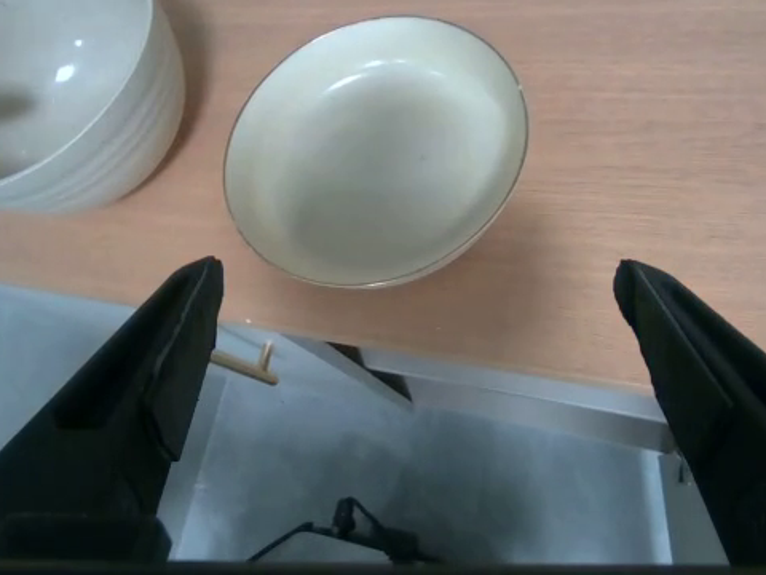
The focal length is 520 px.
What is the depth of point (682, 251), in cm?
22.8
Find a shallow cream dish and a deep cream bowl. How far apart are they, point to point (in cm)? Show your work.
Shallow cream dish: at (379, 144), depth ≈ 29.0 cm
Deep cream bowl: at (35, 96), depth ≈ 31.1 cm
Offset across the image ≈ 21.0 cm
Depth offset = 31.1 - 29.0 = 2.1 cm
Total distance = √(offset across the image² + depth offset²) = √(21.0² + 2.1²) = 21.1 cm
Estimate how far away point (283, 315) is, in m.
0.262
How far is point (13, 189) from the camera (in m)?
0.244
